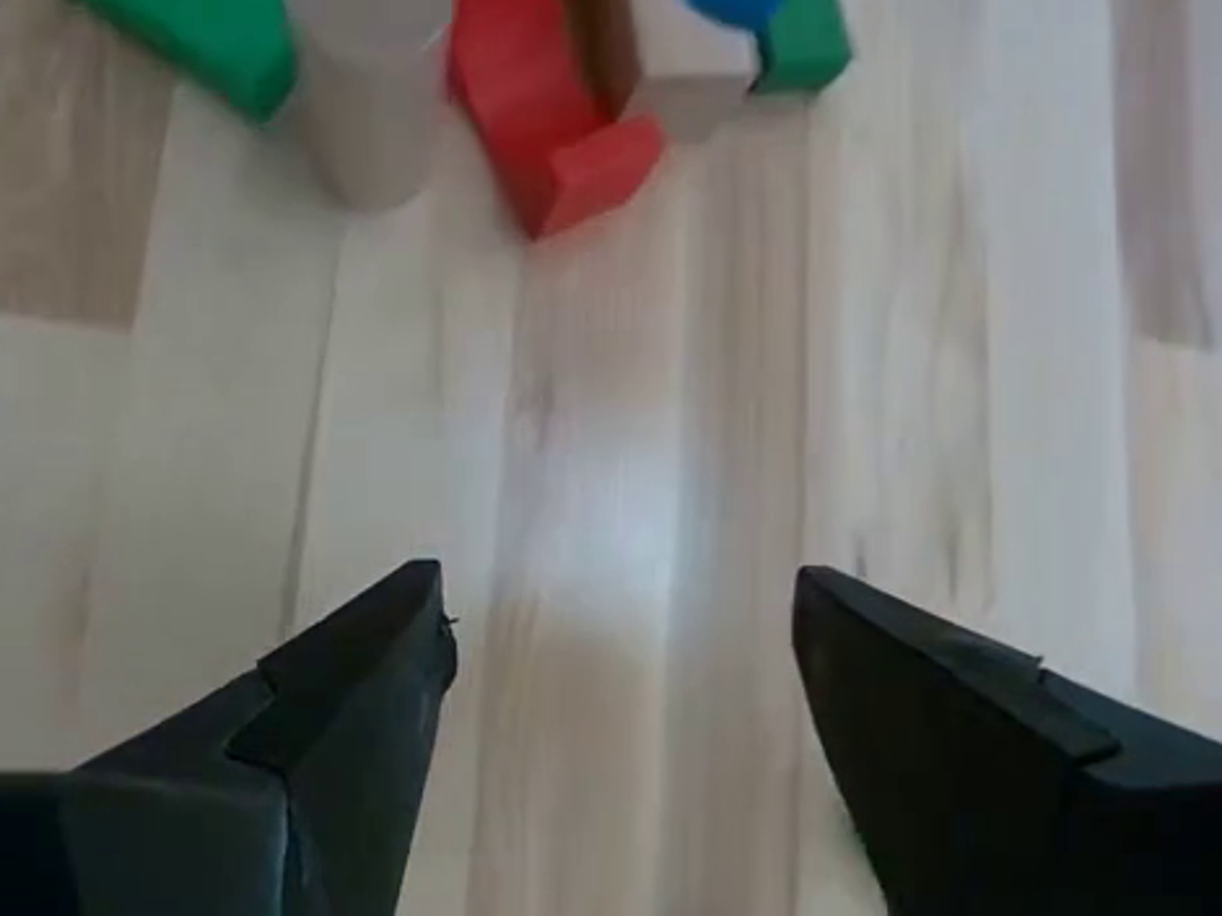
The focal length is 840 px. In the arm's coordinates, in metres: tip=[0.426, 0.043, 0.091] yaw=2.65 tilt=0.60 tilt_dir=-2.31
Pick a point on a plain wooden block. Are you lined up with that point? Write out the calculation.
Plain wooden block: pixel (675, 60)
Going straight down, the gripper lands at: (530, 616)
Gap right in the picture ≈ 0.029 m
Gap up in the picture ≈ 0.127 m
Picture right, in the arm's axes = (cos(yaw), sin(yaw)) = (cos(2.65), sin(2.65)) = (-0.882, 0.472)
Picture up, in the arm's axes = (-sin(yaw), cos(yaw)) = (-0.472, -0.882)
Move = gap right × picture right + gap up × picture up = 0.029 × (-0.882, 0.472) + 0.127 × (-0.472, -0.882) = (-0.086, -0.098) m
New position = tip + move = (0.426, 0.043) + (-0.086, -0.098) = (0.340, -0.055) m
Distance to move = √((-0.086)² + (-0.098)²) = 0.130 m
Lined up (within 0.02 m)? 0.130 ≥ 0.02, so no
